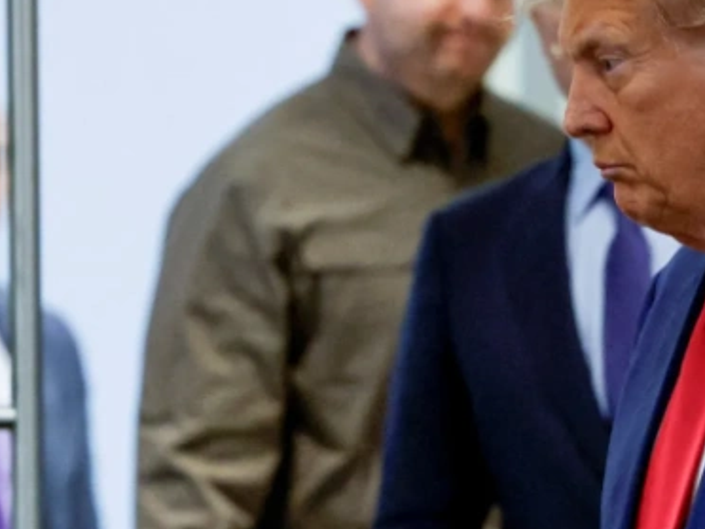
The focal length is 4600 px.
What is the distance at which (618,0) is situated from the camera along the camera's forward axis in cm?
436

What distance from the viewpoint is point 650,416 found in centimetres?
446

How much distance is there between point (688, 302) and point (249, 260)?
221 centimetres

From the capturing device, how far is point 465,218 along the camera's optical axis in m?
6.06

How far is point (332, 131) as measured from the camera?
6.96 meters

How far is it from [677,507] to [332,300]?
8.34ft

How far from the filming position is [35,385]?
683 cm

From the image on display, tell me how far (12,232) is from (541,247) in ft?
3.62

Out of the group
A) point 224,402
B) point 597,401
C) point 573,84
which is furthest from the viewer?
point 224,402

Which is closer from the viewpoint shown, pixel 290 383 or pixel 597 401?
pixel 597 401

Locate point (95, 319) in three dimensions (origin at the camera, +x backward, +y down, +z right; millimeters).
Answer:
(-6908, 83, -386)

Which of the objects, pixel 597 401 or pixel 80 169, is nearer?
pixel 597 401

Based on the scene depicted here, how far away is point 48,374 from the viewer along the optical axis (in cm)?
688

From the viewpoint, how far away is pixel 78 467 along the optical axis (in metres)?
6.90

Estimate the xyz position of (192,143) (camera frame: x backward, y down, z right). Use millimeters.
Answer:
(-6999, -185, -244)

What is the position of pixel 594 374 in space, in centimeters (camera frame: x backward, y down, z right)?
(-576, 14, 30)

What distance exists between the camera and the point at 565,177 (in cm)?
614

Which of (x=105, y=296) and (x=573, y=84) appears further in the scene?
(x=105, y=296)

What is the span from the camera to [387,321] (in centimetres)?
682

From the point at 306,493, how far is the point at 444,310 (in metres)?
0.98

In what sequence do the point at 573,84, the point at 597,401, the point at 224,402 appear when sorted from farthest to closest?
1. the point at 224,402
2. the point at 597,401
3. the point at 573,84

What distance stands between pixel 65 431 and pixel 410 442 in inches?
50.3

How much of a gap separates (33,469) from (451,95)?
2.85 ft
